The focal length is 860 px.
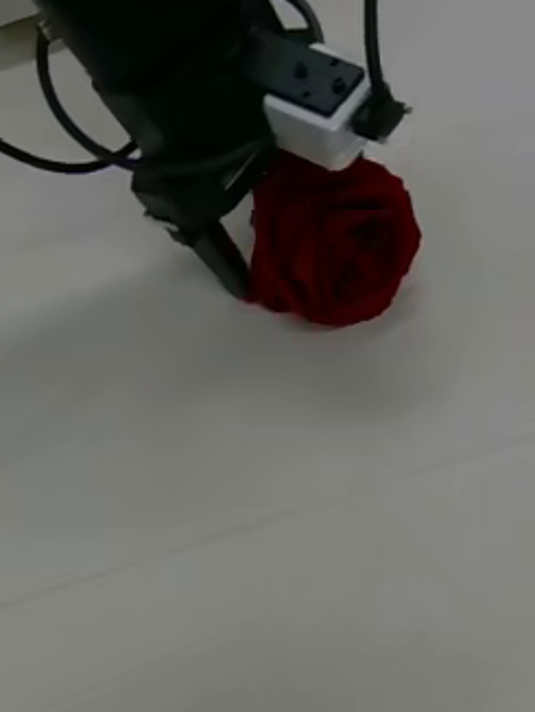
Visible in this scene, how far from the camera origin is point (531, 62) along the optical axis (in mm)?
549

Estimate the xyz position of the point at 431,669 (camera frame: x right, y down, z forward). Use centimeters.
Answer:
(6.8, 13.0, 33.9)

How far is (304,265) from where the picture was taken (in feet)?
1.43

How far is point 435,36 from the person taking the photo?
1.919 feet

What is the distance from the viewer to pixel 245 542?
15.55 inches

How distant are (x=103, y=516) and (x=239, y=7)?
0.23 metres

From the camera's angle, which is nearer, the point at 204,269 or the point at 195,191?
the point at 195,191

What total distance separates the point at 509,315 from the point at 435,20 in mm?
251

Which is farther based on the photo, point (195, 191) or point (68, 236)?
point (68, 236)

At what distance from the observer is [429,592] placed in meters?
0.36

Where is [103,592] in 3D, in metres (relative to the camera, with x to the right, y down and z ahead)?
(-0.077, 0.111, 0.396)

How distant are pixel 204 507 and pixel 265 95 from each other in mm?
186

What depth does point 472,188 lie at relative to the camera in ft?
1.63

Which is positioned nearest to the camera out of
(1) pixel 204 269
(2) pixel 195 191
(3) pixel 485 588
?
(3) pixel 485 588

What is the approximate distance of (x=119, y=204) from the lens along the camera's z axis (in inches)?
21.82

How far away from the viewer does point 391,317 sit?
1.492 feet

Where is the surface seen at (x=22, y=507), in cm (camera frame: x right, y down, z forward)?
(-12.3, 7.7, 43.5)

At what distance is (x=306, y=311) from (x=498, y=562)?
0.16 metres

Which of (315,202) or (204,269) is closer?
(315,202)

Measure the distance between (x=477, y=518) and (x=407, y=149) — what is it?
24.6cm

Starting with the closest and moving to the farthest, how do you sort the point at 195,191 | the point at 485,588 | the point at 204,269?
the point at 485,588 < the point at 195,191 < the point at 204,269

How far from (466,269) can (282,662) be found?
9.04 inches

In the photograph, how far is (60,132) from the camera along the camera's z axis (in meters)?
0.61
